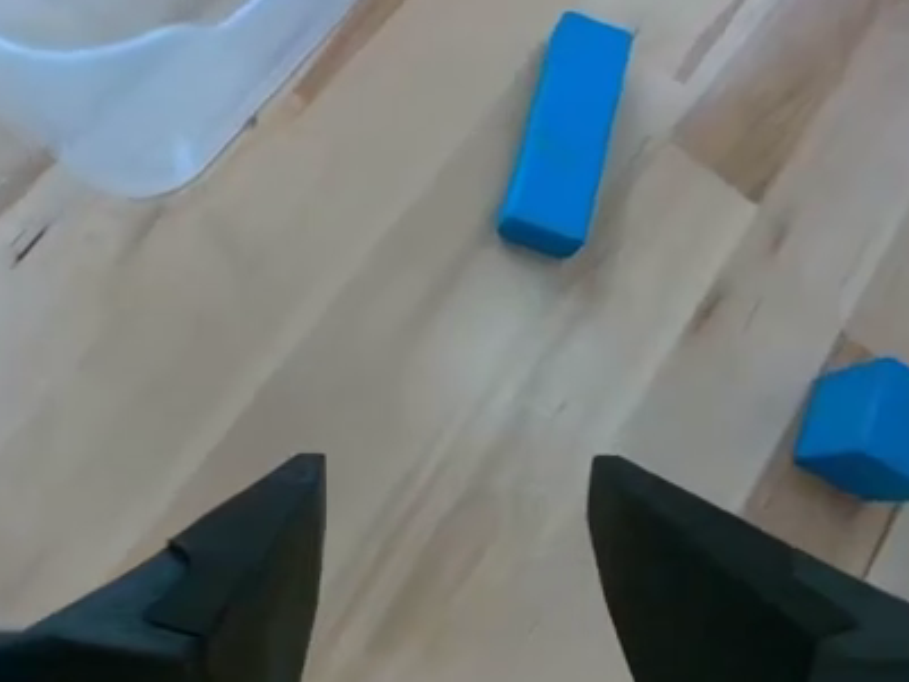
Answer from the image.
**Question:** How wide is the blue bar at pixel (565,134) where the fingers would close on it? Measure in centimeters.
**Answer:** 2.6

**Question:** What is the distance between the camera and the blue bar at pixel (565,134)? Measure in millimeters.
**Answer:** 222

